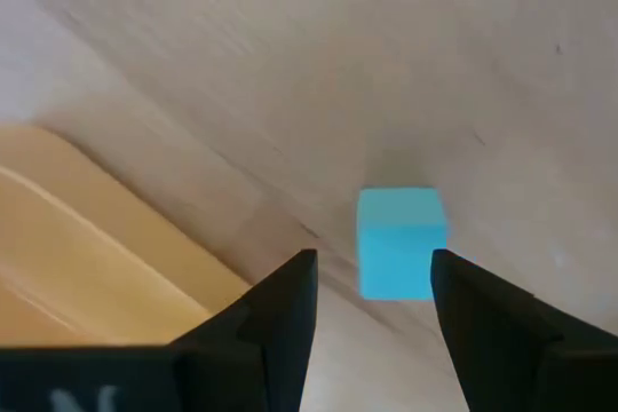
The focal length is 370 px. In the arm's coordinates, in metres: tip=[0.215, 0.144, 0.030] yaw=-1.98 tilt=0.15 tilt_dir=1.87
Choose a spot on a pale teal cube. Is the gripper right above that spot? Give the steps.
Pale teal cube: at (401, 243)
Spot straight below the gripper: (380, 251)
Error right in the image ≈ 0.006 m
Error up in the image ≈ 0.003 m
Image right, in the arm's axes = (cos(yaw), sin(yaw)) = (cos(-1.98), sin(-1.98)) = (-0.398, -0.917)
Image up, in the arm's axes = (-sin(yaw), cos(yaw)) = (0.917, -0.398)
Move = error right × image right + error up × image up = 0.006 × (-0.398, -0.917) + 0.003 × (0.917, -0.398) = (0.000, -0.007) m
Goal = tip + move = (0.215, 0.144) + (0.000, -0.007) = (0.215, 0.137) m
Distance to move = √(0.000² + (-0.007)²) = 0.007 m
Lined up (within 0.02 m)? 0.007 < 0.02, so yes
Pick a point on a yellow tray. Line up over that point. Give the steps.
Yellow tray: at (82, 263)
Spot straight below the gripper: (380, 251)
Error right in the image ≈ -0.135 m
Error up in the image ≈ -0.033 m
Image right, in the arm's axes = (cos(yaw), sin(yaw)) = (cos(-1.98), sin(-1.98)) = (-0.398, -0.917)
Image up, in the arm's axes = (-sin(yaw), cos(yaw)) = (0.917, -0.398)
Move = error right × image right + error up × image up = -0.135 × (-0.398, -0.917) + (-0.033) × (0.917, -0.398) = (0.023, 0.137) m
Goal = tip + move = (0.215, 0.144) + (0.023, 0.137) = (0.238, 0.281) m
Distance to move = √(0.023² + 0.137²) = 0.139 m
Already lined up (within 0.02 m)? 0.139 ≥ 0.02, so no
